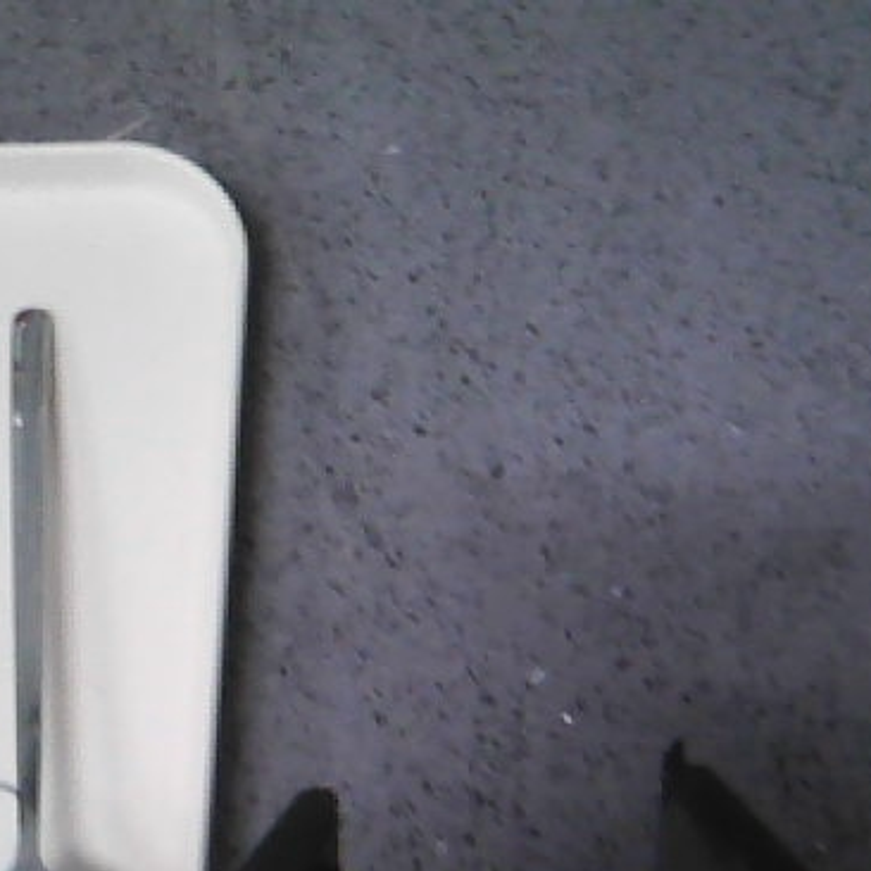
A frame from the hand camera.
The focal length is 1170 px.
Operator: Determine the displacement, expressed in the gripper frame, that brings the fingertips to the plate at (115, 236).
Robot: 9.7 centimeters left, 3.9 centimeters up, 20.7 centimeters forward
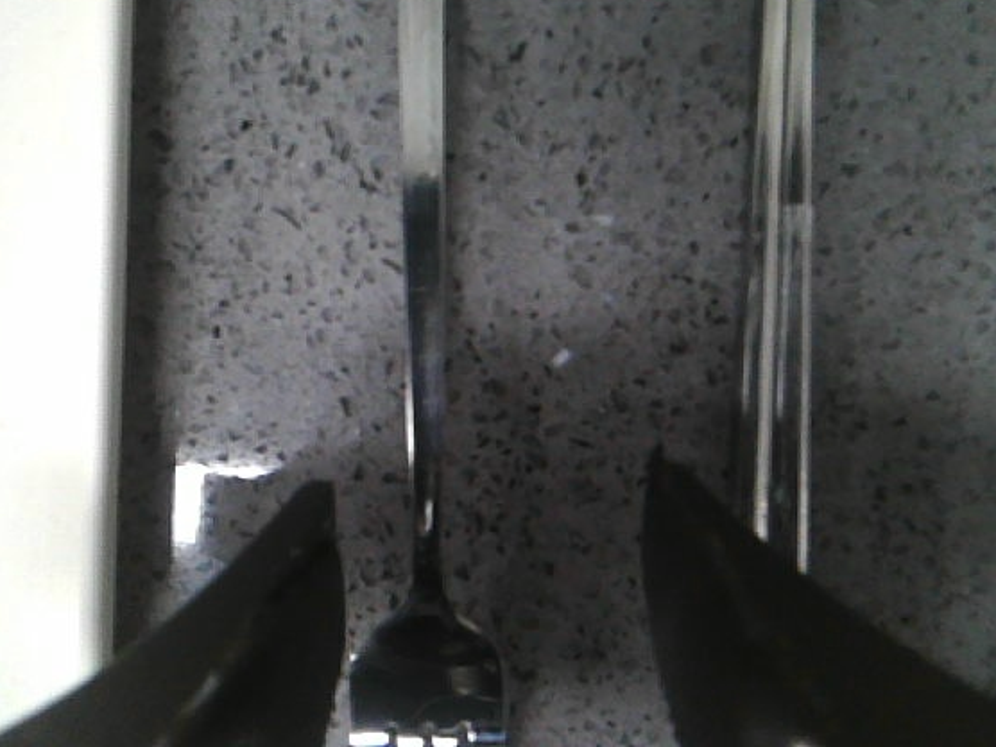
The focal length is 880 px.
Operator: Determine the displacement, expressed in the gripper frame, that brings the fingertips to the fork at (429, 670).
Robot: 1.0 centimeters left, 2.9 centimeters down, 0.7 centimeters forward
